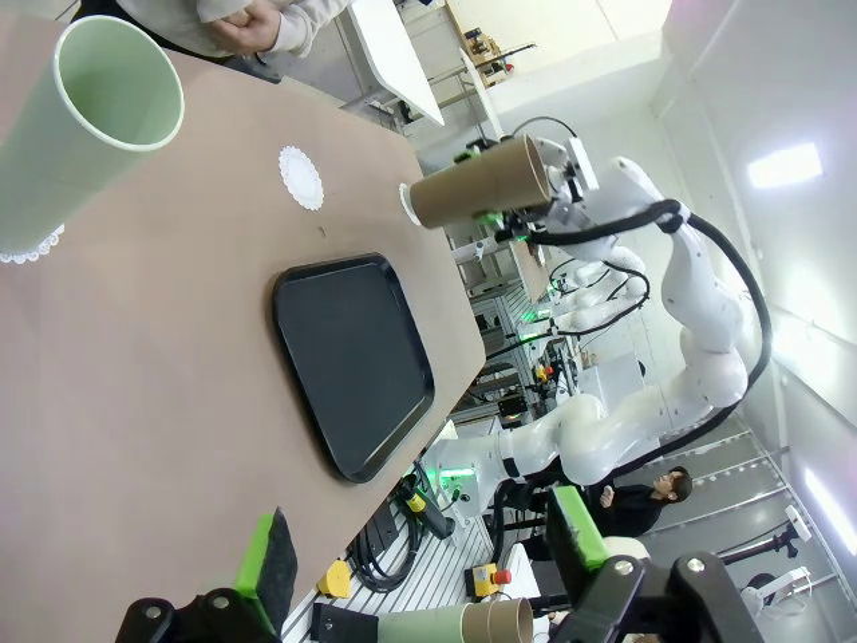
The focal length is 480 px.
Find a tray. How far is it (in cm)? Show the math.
Location: (354, 365)
Edges: (320, 263), (392, 452)
Span in the image = sqrt((392 - 320)**2 + (452 - 263)**2) = 202 px
Actual span ~ 26.5 cm
Depth = focal length * actual span / span in the image = 480 * 26.5 / 202 = 63.0 cm
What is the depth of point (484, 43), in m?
3.936
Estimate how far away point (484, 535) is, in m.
1.207
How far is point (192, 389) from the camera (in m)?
0.373
